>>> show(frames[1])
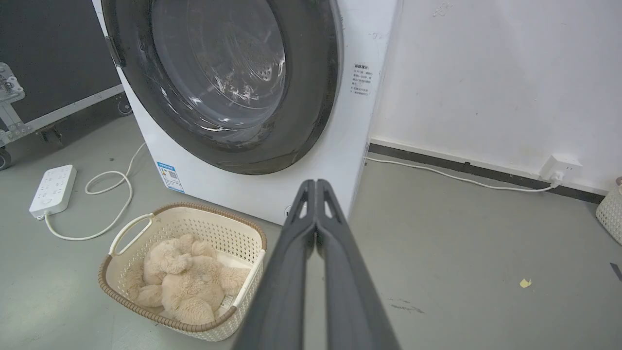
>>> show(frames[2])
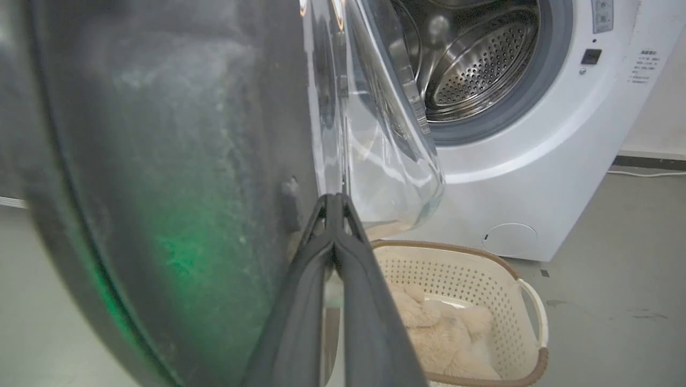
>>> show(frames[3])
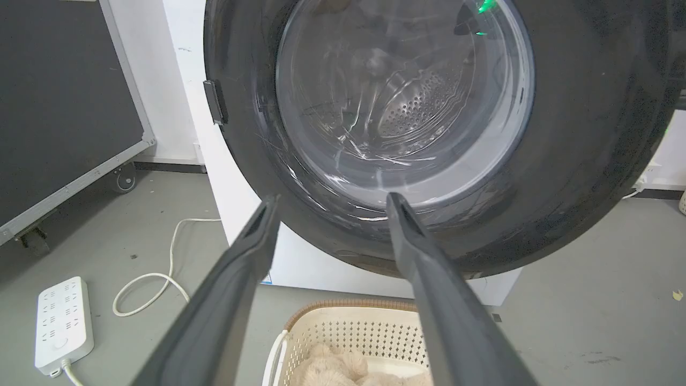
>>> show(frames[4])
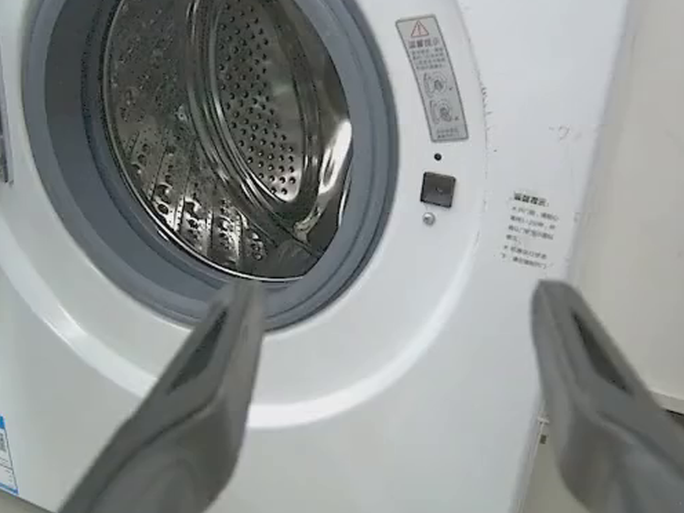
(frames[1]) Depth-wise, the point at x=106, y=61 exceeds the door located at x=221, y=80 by five hundred twenty-one millimetres.
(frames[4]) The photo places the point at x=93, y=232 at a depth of six hundred fourteen millimetres.
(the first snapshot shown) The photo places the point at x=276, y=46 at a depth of four hundred thirty-six millimetres.
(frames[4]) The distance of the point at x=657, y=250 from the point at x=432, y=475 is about five hundred sixty-three millimetres.
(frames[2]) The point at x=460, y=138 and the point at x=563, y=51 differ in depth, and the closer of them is the point at x=563, y=51.
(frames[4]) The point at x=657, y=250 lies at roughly nine hundred nine millimetres from the camera.
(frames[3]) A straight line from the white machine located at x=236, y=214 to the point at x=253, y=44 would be three hundred twelve millimetres long.
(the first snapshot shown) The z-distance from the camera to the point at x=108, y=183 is eight hundred forty-seven millimetres.
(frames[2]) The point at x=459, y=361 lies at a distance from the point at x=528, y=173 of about three hundred fifty-seven millimetres.
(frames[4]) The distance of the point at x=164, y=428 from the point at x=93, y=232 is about five hundred sixty-eight millimetres.
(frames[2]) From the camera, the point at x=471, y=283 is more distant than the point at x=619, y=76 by one hundred seventy-two millimetres.
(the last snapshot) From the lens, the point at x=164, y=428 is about eighty-four millimetres away.
